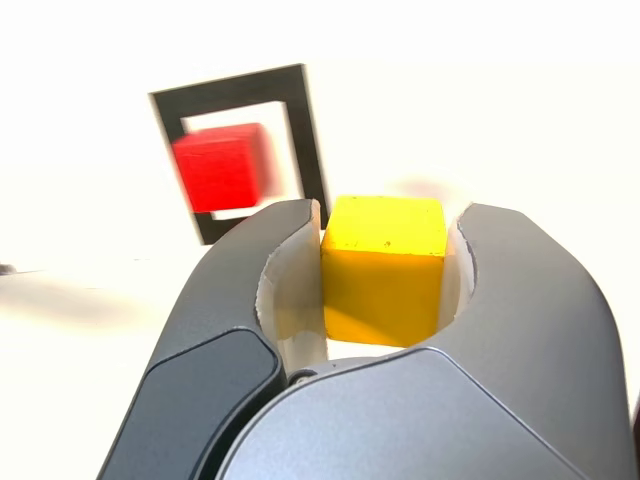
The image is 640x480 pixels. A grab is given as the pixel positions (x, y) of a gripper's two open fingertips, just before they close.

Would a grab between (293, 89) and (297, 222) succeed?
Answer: No

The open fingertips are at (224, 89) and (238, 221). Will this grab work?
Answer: Yes

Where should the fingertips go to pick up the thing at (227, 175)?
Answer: [[207, 103], [252, 212]]

